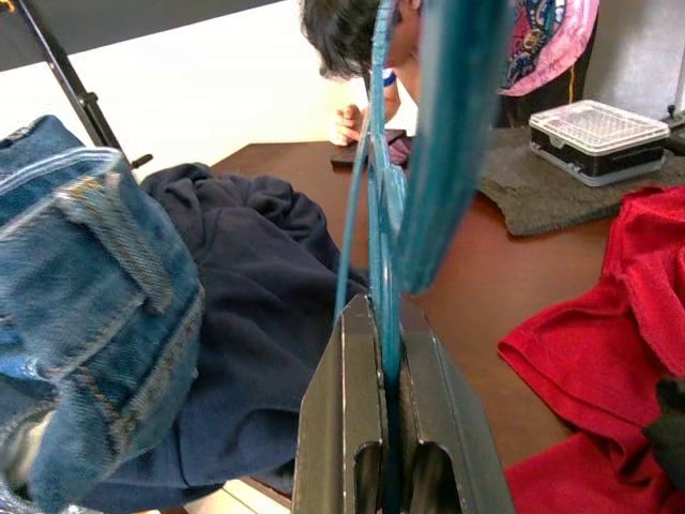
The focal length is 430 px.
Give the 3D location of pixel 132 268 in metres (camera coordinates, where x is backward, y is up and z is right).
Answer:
(-0.171, -0.007, -0.082)

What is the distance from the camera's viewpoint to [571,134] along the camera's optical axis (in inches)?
19.81

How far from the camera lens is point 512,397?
0.956 feet

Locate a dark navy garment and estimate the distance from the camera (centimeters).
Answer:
(258, 321), 24.4 centimeters

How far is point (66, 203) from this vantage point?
5.99 inches

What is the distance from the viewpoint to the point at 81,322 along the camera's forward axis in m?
0.15

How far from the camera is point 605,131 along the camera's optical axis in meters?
0.48

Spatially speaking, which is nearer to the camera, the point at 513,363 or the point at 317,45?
the point at 513,363

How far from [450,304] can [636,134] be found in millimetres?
284

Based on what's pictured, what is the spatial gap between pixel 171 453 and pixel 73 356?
91 mm

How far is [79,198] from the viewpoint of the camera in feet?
0.51

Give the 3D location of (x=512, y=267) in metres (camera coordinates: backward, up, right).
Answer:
(-0.411, -0.015, 0.161)

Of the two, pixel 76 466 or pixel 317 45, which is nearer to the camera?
pixel 76 466

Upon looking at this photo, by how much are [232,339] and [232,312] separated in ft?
0.05

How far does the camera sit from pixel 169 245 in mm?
190

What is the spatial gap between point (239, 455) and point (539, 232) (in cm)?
35.7

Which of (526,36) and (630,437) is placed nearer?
(630,437)

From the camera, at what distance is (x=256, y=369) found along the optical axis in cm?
22.7
